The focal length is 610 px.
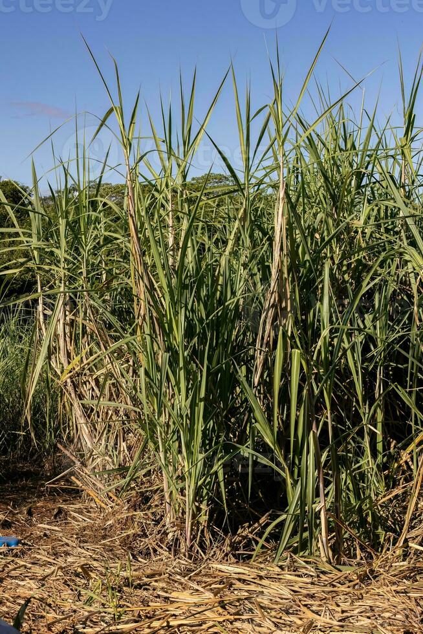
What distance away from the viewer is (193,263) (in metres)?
2.20

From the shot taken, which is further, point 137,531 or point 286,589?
point 137,531

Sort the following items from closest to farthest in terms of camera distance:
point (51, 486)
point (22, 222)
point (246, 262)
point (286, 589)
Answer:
1. point (286, 589)
2. point (246, 262)
3. point (51, 486)
4. point (22, 222)

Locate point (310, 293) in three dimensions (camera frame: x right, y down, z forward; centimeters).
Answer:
(36, -8, 219)

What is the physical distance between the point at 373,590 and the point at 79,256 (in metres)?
1.72

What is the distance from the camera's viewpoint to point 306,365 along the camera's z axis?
1.97 m

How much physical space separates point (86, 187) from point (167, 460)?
4.12 ft

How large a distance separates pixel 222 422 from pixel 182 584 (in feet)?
1.80

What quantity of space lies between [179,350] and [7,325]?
3087 millimetres

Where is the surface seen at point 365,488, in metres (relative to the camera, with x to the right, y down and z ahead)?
(0.59, 0.65, 2.31)

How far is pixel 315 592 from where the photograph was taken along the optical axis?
1930 mm

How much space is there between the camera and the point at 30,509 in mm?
2979

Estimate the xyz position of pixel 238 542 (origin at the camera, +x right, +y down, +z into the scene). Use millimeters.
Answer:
(103, 841, 2273)

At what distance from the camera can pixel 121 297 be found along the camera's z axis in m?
2.72

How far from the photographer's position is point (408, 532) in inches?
88.4

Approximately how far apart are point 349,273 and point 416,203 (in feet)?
1.83

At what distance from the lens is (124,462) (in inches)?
104

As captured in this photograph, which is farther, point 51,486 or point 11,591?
point 51,486

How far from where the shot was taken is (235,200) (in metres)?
3.35

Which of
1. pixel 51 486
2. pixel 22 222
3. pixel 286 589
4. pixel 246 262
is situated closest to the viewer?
pixel 286 589

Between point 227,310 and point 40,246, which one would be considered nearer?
point 227,310

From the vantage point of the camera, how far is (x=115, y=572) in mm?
2150

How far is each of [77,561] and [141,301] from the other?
1004mm
